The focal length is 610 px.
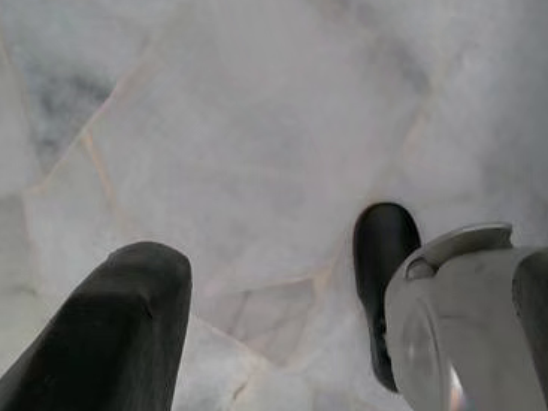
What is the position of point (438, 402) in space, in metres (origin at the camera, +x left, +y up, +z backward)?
(-0.089, -0.107, -0.319)

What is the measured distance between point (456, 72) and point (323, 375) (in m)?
0.34

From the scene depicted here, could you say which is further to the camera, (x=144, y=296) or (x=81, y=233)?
(x=81, y=233)

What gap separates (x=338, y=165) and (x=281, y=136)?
6.6 centimetres

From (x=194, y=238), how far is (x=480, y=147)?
1.014 ft

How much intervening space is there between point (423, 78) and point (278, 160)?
0.558 ft

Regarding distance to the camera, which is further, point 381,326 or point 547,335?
point 381,326

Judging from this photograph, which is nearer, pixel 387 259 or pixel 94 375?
pixel 94 375

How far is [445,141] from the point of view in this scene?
610 mm

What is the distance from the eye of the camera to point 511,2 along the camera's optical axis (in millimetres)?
601

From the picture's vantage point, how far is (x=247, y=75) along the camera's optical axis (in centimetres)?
62.8

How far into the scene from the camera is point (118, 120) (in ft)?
2.11

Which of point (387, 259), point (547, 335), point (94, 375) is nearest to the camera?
point (94, 375)

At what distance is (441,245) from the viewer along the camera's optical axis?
0.33 m

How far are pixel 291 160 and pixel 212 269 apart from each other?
5.53 inches

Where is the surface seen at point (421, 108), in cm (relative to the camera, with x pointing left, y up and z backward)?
(-15.1, 9.9, -61.1)

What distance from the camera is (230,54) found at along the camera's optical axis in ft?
2.06

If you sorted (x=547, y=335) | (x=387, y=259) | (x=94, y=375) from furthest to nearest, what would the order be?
(x=387, y=259), (x=547, y=335), (x=94, y=375)

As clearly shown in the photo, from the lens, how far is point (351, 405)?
62.4cm

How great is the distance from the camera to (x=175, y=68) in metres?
0.64

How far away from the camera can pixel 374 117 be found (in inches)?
24.27

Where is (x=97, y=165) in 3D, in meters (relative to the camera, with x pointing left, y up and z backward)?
(0.183, 0.042, -0.643)
